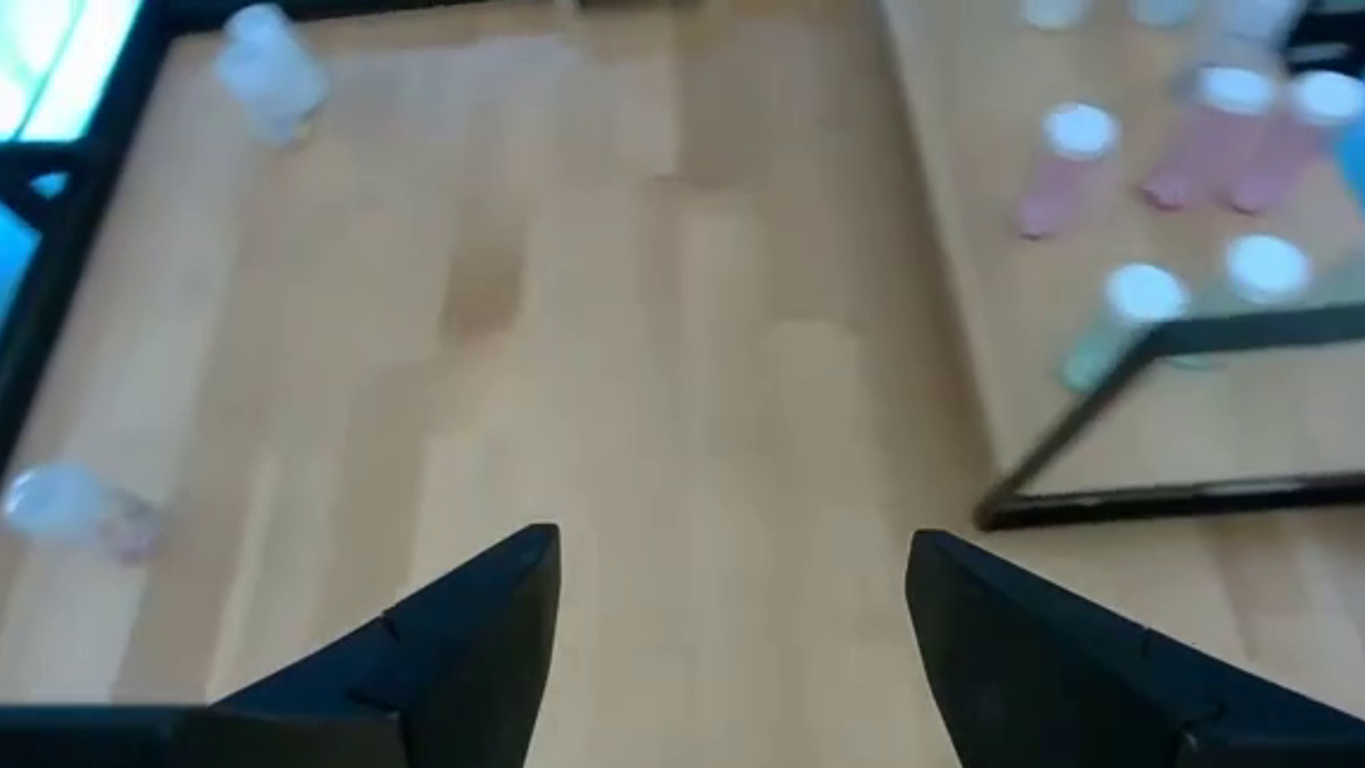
If you spun the picture half a turn, which of the pinkish bottle seen at (1216,133) or the translucent bottle seen at (69,508) would sit higher in the frame?
the translucent bottle
If a horizontal line sweeps up the photo from its bottom edge, which would it touch first, the pinkish bottle seen at (1216,133) or the translucent bottle seen at (69,508)?
the translucent bottle
Which appears later when sweeping across the photo from right to left, the translucent bottle seen at (69,508) or the pinkish bottle seen at (1216,133)?
the translucent bottle
If someone blew on the pinkish bottle seen at (1216,133) from the side facing the middle of the photo, which way would it drift in the image, right or left?
right
